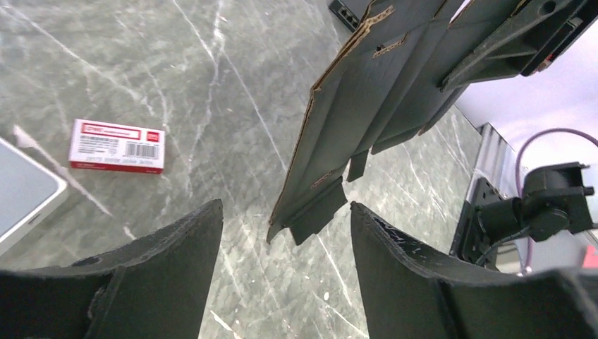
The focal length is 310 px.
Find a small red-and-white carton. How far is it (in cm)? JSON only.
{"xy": [111, 146], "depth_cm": 25.1}
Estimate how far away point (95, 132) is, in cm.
24.9
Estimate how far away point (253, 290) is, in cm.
27.9
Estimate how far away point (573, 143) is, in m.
0.62
